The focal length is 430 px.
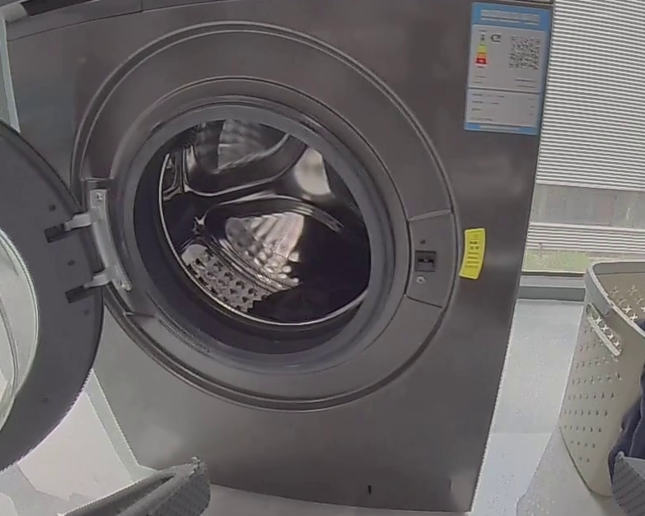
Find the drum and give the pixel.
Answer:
(264, 224)

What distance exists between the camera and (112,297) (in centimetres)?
55.6

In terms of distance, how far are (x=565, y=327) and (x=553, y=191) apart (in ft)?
1.298

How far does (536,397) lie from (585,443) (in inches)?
8.57

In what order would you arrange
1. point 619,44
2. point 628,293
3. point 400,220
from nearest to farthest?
point 400,220 → point 628,293 → point 619,44

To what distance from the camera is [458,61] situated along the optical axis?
327mm

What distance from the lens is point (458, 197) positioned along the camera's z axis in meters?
0.381

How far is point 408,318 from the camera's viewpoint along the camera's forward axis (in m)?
0.460

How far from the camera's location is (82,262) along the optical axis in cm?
47.7

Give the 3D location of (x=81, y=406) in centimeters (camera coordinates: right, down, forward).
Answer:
(-54.8, 32.7, 88.8)

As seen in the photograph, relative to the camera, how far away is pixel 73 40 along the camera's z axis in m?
0.402

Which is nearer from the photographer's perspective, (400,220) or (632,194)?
(400,220)

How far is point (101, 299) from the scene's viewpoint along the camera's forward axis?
1.722 feet

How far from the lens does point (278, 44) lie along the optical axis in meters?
0.361

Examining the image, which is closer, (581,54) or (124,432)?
(124,432)

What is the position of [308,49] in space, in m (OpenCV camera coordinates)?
(-0.017, -0.183, 0.357)

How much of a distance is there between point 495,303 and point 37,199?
499mm

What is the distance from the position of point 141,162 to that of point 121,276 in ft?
0.528
